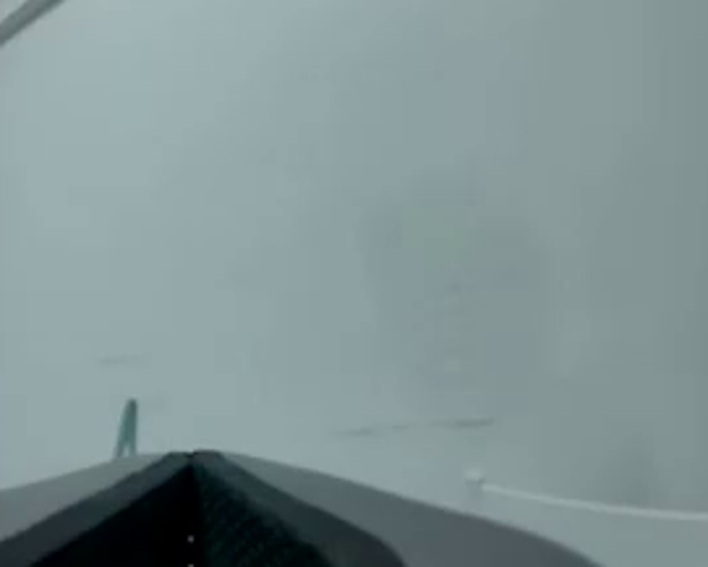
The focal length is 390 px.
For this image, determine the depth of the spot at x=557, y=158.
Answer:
About 63.5 centimeters.
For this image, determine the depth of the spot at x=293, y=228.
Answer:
About 68.5 centimeters.
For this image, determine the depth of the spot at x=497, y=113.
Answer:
About 64.6 centimeters.
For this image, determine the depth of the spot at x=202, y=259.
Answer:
About 70.6 centimeters.
